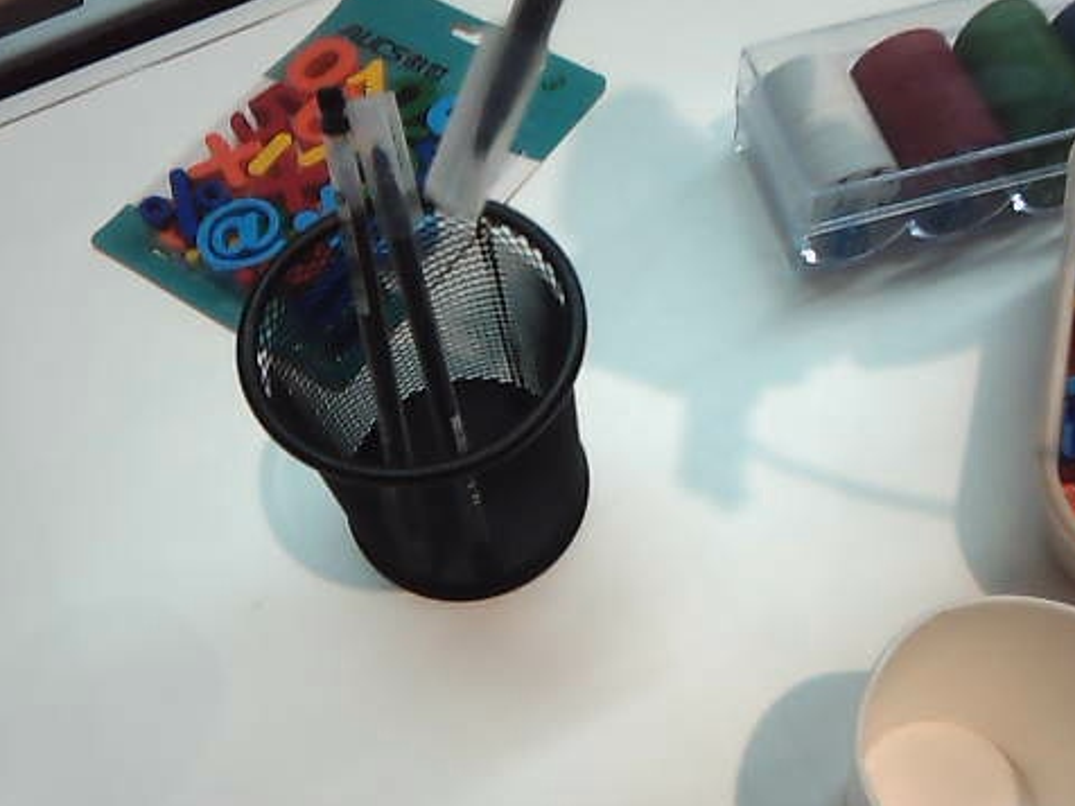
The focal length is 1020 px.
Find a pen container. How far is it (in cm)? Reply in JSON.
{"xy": [464, 522], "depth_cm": 30.8}
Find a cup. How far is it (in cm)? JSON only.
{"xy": [1037, 768], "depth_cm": 28.7}
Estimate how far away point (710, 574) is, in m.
0.33
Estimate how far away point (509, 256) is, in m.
0.29
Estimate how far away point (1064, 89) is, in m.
0.36
